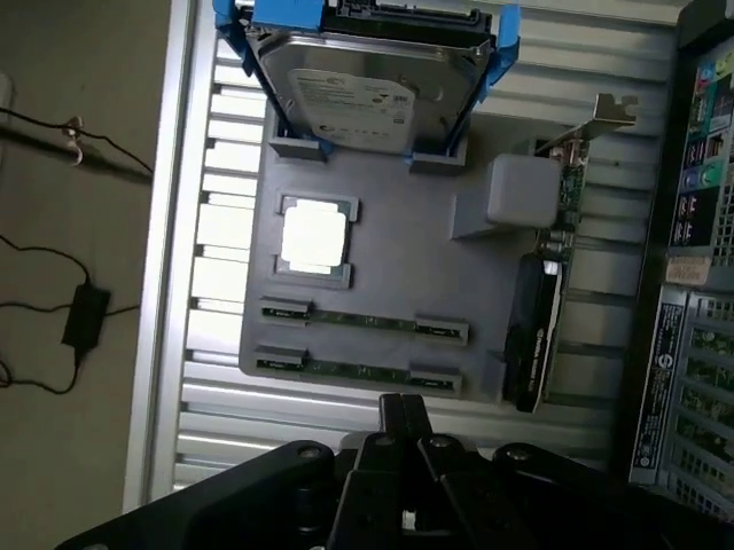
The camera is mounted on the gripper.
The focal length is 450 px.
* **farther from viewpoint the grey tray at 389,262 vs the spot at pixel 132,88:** The spot at pixel 132,88
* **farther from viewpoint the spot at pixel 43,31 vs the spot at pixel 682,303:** The spot at pixel 43,31
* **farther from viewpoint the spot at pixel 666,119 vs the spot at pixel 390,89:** The spot at pixel 666,119
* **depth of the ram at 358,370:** 13 in
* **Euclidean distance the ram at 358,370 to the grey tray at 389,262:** 3 in
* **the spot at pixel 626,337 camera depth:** 13 in
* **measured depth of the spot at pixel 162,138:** 13 in
